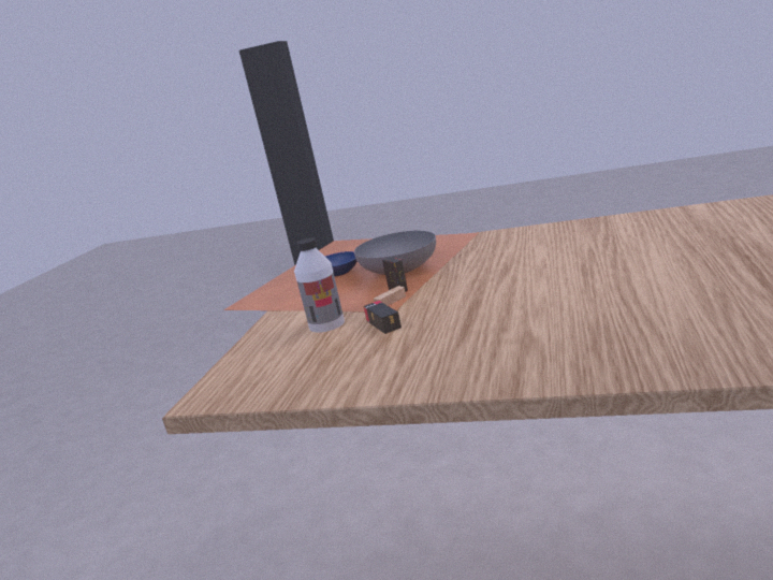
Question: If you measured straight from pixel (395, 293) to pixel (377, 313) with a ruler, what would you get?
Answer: 0.117 meters.

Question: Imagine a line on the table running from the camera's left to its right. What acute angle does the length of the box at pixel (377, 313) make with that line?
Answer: 65°.

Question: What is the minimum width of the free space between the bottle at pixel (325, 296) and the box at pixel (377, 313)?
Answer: 0.042 meters.

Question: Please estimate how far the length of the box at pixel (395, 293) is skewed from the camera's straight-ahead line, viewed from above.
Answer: 53°.

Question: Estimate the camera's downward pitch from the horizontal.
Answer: 19°.

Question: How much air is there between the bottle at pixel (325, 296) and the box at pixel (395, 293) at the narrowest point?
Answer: 0.060 meters.

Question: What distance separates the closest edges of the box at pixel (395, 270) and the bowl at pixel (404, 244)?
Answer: 0.024 meters.

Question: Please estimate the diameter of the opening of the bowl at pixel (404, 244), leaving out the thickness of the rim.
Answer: 0.165 meters.

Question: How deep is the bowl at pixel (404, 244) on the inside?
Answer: 0.054 meters.

